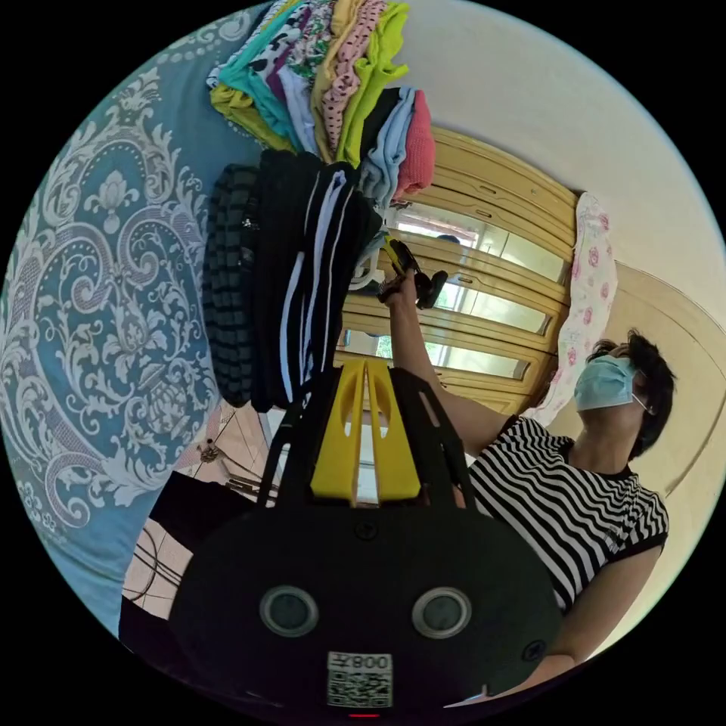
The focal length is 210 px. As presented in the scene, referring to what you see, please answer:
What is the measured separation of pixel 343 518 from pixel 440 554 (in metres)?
0.028

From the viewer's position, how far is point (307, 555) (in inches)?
1.61

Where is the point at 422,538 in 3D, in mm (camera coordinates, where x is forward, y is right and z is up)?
(45, 15, -45)

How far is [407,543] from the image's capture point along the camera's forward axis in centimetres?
4.4

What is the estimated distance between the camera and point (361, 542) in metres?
0.045

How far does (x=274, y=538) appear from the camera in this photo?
0.142ft

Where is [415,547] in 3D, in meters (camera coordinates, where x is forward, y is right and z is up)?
(0.043, 0.013, -0.046)

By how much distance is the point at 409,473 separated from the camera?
0.067 meters

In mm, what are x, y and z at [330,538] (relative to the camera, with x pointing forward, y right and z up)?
(45, -9, -45)

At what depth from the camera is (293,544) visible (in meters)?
0.043

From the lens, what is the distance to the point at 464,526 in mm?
46

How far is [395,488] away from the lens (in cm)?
6.4

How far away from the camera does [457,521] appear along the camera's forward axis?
4.8 cm
